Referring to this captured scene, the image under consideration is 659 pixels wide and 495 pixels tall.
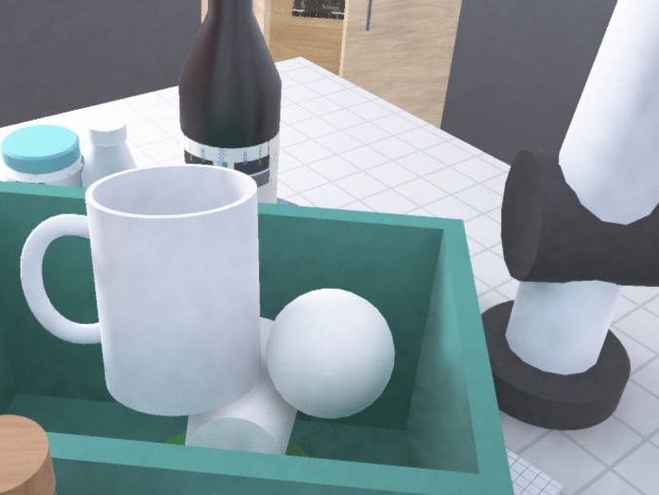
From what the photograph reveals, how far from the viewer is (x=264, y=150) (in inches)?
22.75

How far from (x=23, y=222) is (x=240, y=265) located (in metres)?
0.18

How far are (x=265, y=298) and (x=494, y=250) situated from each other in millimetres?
330

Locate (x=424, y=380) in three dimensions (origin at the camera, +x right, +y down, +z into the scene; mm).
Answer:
(57, 81, 481)

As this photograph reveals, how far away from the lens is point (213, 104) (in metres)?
0.55

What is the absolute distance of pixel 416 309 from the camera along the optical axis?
48.8 cm

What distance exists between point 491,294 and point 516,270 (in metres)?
0.17

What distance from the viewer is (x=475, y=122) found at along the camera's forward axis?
256.9 centimetres

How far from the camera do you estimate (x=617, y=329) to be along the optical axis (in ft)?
2.19

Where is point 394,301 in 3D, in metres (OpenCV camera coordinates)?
(0.040, 0.033, 0.485)

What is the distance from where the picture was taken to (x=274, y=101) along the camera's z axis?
0.56 meters

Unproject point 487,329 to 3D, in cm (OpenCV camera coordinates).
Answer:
(11.9, 6.2, 59.9)

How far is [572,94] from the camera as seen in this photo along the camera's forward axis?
9.233 ft

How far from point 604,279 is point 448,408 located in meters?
0.18

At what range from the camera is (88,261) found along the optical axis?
47.8 cm

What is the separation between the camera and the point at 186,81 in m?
0.55
